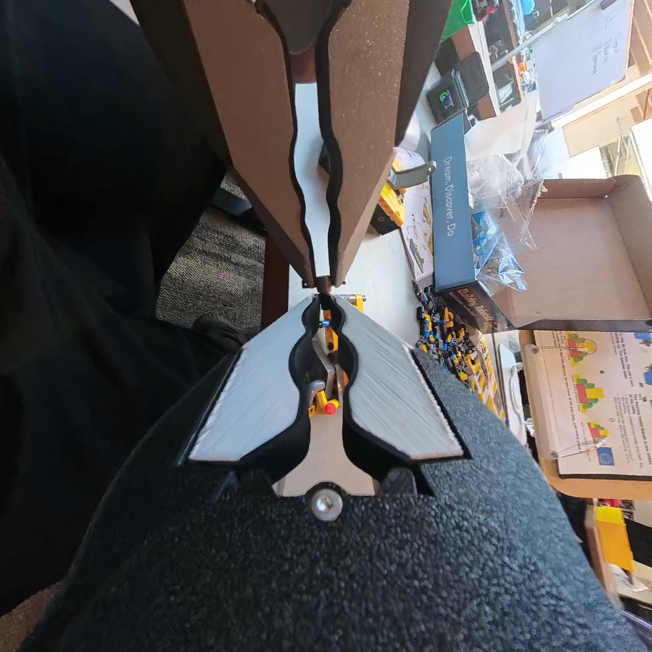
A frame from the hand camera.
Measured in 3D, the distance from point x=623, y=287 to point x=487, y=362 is 27.2 cm.
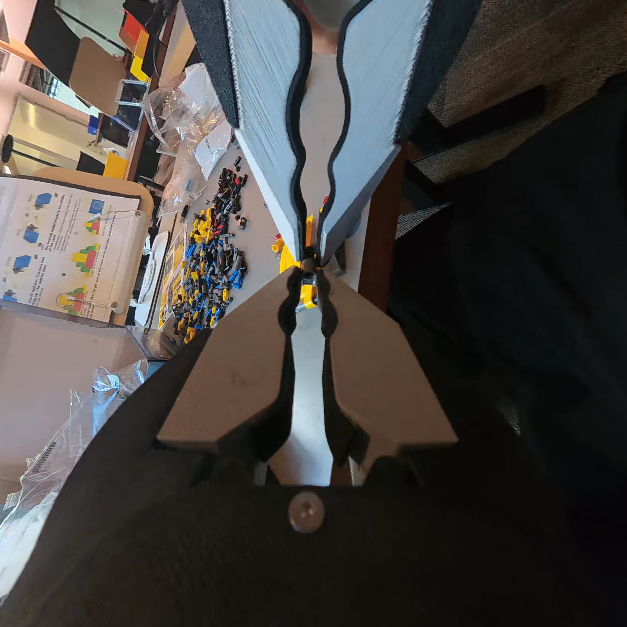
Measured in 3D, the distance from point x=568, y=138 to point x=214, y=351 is 26.6 cm.
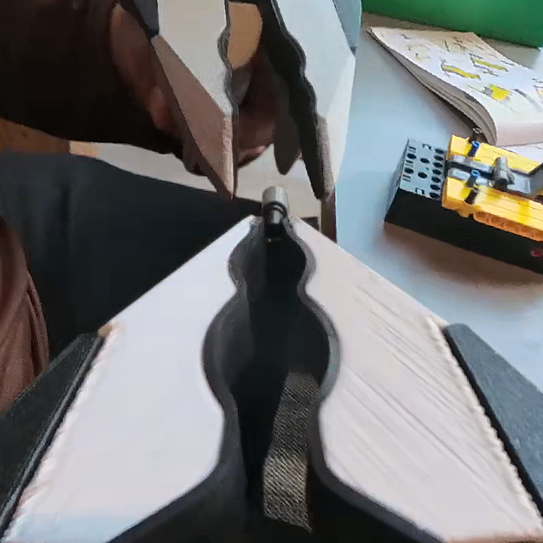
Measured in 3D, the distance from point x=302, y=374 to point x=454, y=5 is 44.9 cm.
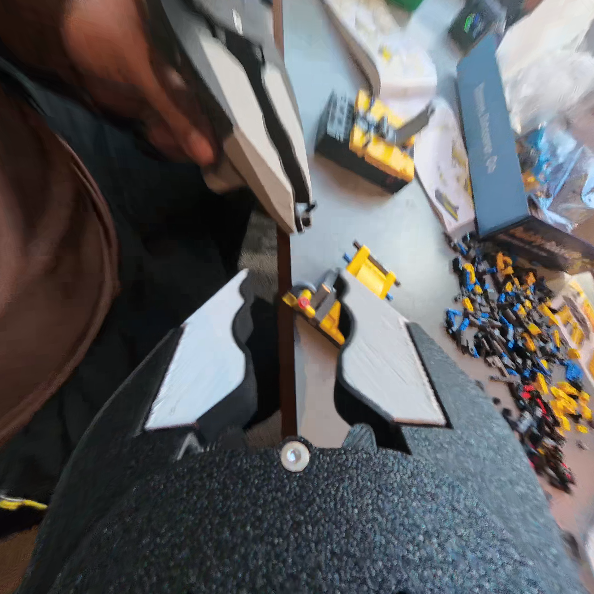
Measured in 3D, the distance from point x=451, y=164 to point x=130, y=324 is 42.9 cm.
